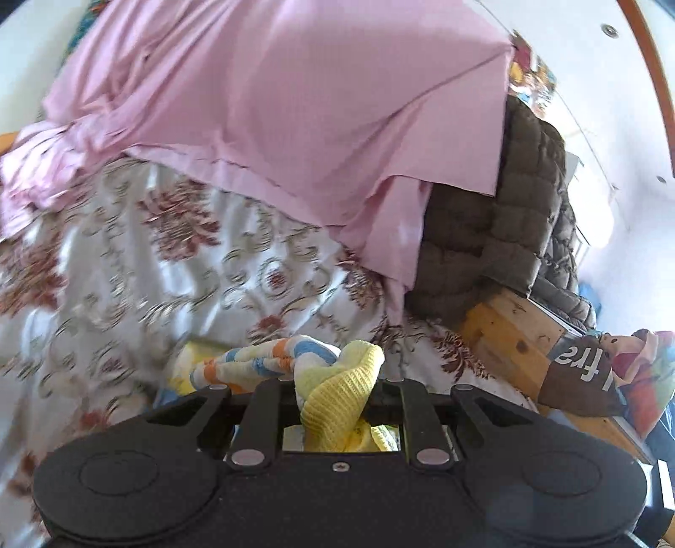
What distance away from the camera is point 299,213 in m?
0.661

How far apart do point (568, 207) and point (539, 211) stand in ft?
1.023

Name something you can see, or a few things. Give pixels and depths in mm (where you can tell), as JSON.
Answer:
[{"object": "dark brown cloth", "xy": [582, 375], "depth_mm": 437}, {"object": "striped garment", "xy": [270, 362]}, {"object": "pink sheet", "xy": [295, 105], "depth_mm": 750}, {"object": "brown quilted blanket", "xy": [498, 236], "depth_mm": 640}]

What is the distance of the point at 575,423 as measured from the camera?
0.430 metres

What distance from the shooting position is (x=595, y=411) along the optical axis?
40.1 cm

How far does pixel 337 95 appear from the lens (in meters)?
0.782

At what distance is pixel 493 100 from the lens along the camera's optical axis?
0.648 metres

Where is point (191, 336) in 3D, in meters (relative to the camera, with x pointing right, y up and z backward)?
(-0.200, -0.060, -0.384)

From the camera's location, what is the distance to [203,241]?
480mm

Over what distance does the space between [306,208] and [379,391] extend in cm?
63.5

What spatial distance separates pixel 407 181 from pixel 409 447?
27.36 inches

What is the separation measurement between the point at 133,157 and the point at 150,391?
0.460 metres

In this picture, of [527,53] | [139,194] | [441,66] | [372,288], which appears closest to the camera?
[139,194]

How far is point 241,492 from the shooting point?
0.049 meters

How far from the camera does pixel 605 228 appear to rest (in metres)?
1.629

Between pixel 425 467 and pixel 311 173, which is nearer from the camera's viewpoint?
pixel 425 467

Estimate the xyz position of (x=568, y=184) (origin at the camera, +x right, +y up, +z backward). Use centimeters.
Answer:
(110.8, 52.1, -118.0)

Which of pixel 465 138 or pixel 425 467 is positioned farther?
pixel 465 138
